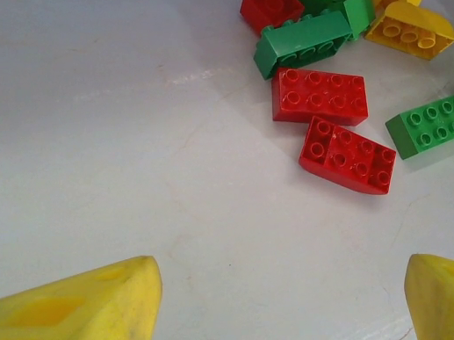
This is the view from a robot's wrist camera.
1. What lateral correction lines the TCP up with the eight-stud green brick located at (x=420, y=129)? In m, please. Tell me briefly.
0.100 m right, approximately.
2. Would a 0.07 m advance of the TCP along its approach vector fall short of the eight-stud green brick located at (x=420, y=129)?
Yes
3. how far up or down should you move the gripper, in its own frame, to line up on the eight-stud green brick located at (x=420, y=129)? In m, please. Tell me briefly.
The gripper should go 0.025 m down.
